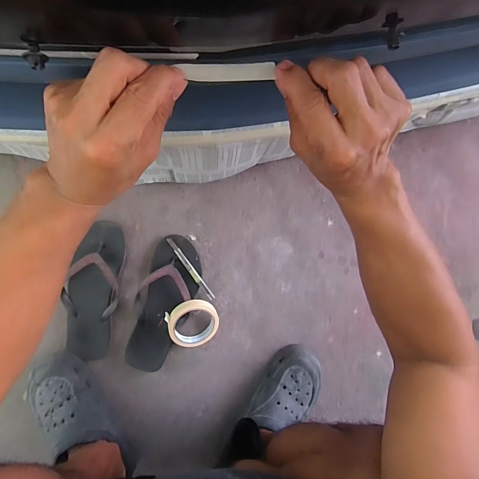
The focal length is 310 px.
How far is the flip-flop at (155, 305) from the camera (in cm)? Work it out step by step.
Opposite edges: (187, 238), (136, 369)
Real size ≈ 27.6 cm
Size in the image = √((187 − 136)² + (369 − 238)²) = 141 px
Distance = focal length × real size / size in the image = 310 × 27.6 / 141 = 60.7 cm
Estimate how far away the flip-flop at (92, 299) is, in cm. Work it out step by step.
Opposite edges: (106, 220), (78, 357)
Real size ≈ 26.7 cm
Size in the image = √((106 − 78)² + (357 − 220)²) = 140 px
Distance = focal length × real size / size in the image = 310 × 26.7 / 140 = 59.1 cm
